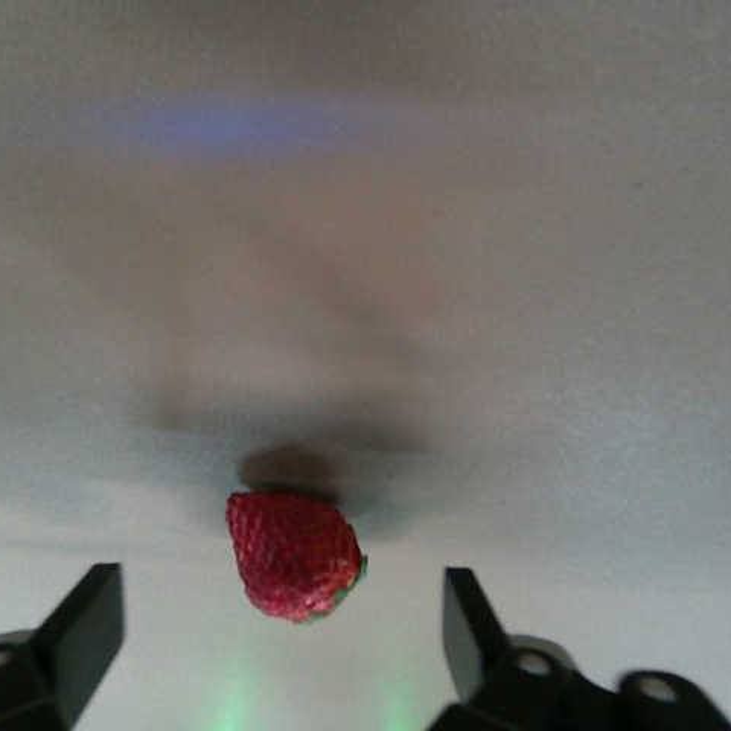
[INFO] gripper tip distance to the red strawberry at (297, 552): 2.1 centimeters.
